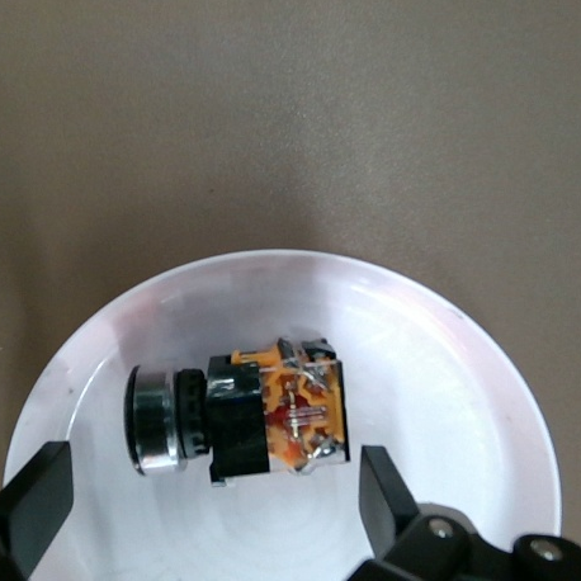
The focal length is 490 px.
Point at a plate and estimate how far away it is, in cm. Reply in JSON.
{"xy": [437, 393], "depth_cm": 16.8}
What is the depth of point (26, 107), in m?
0.166
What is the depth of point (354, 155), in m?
0.167
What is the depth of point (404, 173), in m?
0.167
